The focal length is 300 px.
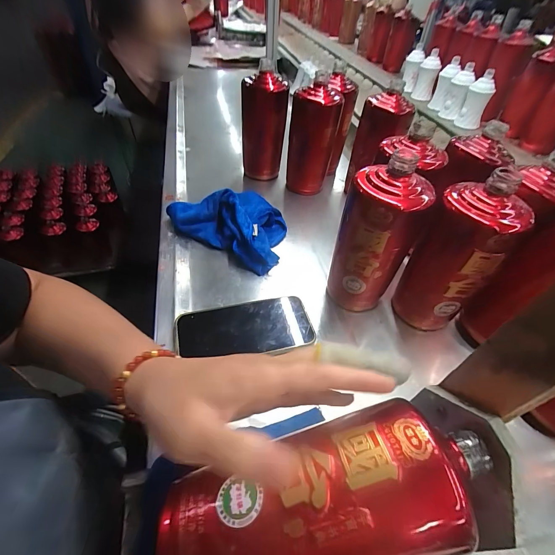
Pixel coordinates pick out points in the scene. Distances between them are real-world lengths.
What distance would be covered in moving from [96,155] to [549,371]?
239.9 centimetres

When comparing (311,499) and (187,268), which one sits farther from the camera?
(187,268)

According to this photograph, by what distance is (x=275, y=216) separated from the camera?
0.524 metres

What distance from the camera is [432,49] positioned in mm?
824

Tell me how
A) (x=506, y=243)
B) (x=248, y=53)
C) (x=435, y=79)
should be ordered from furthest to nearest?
(x=248, y=53), (x=435, y=79), (x=506, y=243)

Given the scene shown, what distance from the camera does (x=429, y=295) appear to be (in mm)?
350

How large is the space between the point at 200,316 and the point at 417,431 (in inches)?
10.56

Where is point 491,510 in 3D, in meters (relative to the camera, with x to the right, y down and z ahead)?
(0.135, 0.147, 0.192)

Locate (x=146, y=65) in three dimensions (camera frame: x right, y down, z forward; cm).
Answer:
(-49.6, -80.3, 115.6)

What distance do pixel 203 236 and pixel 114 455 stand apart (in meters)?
0.303

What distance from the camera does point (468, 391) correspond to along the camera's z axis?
0.701 feet

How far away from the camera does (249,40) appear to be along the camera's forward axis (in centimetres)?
129.4

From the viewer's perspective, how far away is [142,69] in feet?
3.855

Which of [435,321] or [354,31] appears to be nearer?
[435,321]

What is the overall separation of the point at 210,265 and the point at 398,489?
0.355 meters

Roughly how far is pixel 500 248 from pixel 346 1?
4.955 feet

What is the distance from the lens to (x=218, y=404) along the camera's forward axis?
17.3cm

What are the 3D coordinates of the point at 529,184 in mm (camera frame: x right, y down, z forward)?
(275, -102, 332)

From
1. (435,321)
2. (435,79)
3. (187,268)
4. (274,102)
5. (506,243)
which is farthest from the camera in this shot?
(435,79)

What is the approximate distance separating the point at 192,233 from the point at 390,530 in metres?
0.422

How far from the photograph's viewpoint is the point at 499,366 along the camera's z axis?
7.43 inches

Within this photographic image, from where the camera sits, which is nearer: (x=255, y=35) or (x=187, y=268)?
(x=187, y=268)

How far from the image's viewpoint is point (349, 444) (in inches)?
7.01
